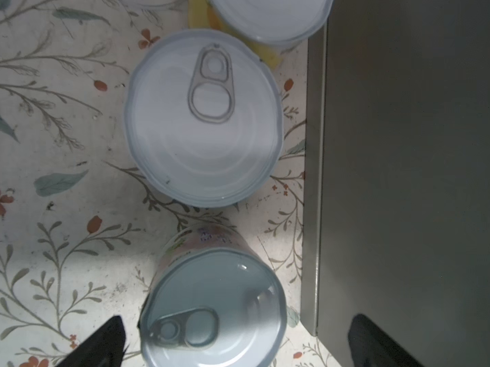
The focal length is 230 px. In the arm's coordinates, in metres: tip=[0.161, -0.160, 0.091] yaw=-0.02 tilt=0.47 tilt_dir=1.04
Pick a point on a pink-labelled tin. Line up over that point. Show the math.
Pink-labelled tin: pixel (213, 322)
Where the gripper would land: (227, 310)
Gap right in the image ≈ -0.007 m
Gap up in the image ≈ -0.004 m
Image right, in the arm's axes = (cos(yaw), sin(yaw)) = (cos(-0.02), sin(-0.02)) = (1.000, -0.020)
Image up, in the arm's axes = (-sin(yaw), cos(yaw)) = (0.020, 1.000)
Move = gap right × image right + gap up × image up = -0.007 × (1.000, -0.020) + (-0.004) × (0.020, 1.000) = (-0.007, -0.004) m
Target = tip + move = (0.161, -0.160) + (-0.007, -0.004) = (0.154, -0.164) m
Length of the move = √((-0.007)² + (-0.004)²) = 0.008 m
Already lined up (within 0.02 m)? 0.008 < 0.02, so yes
